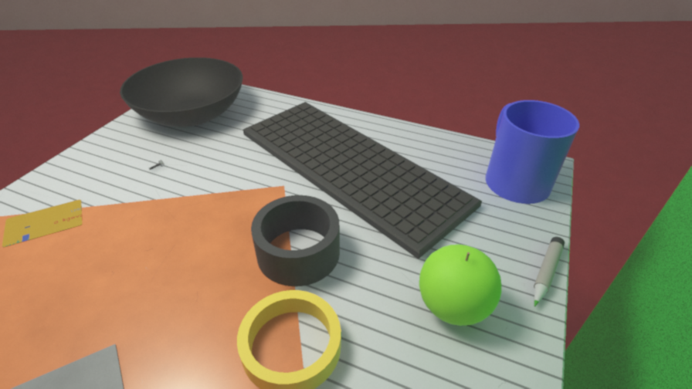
[INFO] pixel (581, 95) observed depth: 2149 mm.
[INFO] depth offset the bowl near (183, 90) relative to the keyboard near (365, 177): 192 mm.
[INFO] pixel (524, 93)-pixel (252, 210) closer to camera: Pixel (252, 210).
[INFO] pixel (120, 104) camera range: 2055 mm.
[INFO] est. distance the keyboard near (365, 177) to pixel (252, 210): 158 mm.
